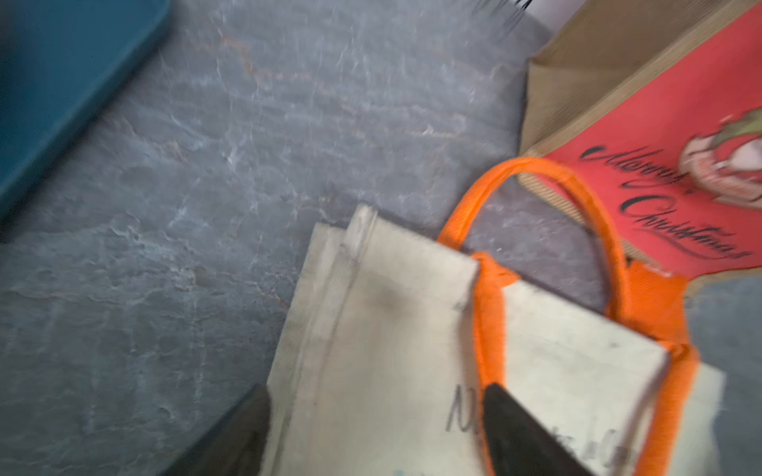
If the orange strap located at (652,314) were dragged vertically to the bottom of the photo, would the bottom-left quarter contain it?
A) no B) yes
A
If you stood where the camera is, facing the same way, which way, right or left, would you turn your head to look straight at the blue tray located at (75,45)?
A) right B) left
B
